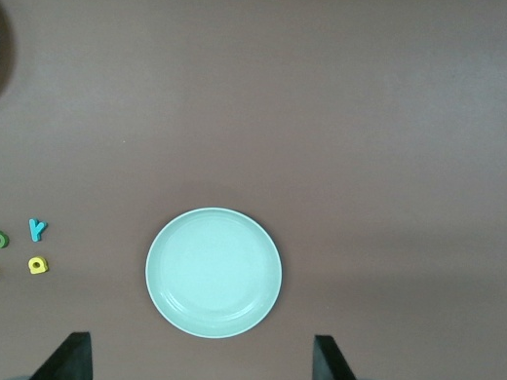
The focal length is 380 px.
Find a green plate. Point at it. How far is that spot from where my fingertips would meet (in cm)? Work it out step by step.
Where the fingertips would meet: at (205, 343), depth: about 16.4 cm
Green plate: at (214, 273), depth: about 56.7 cm
Forward = object depth - fingertip depth = 56.7 - 16.4 = 40.3 cm
Right of the fingertips: about -1.4 cm
Down from the fingertips: about 4.1 cm
Distance = sqrt(forward^2 + right^2 + down^2) = sqrt(40.3^2 + (-1.4)^2 + 4.1^2) = 40.5 cm
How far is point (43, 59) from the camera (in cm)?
53.6
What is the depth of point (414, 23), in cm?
50.6
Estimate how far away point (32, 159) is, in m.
0.559
